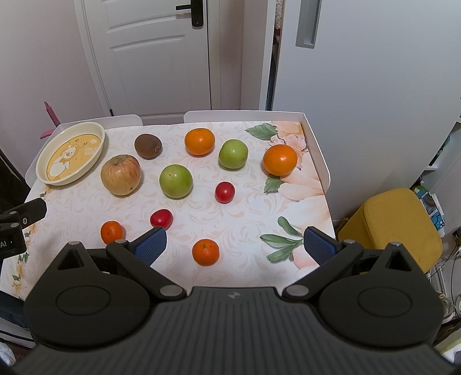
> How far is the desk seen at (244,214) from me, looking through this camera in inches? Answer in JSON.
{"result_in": 13.2}
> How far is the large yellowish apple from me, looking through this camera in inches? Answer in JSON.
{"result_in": 12.3}
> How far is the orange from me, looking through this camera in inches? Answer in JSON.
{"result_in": 15.5}
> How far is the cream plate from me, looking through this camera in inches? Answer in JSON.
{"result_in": 14.8}
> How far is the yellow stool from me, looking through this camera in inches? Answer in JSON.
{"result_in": 25.5}
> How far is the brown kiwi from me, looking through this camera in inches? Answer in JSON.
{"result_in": 15.6}
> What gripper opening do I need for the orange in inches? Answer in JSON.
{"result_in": 2.3}
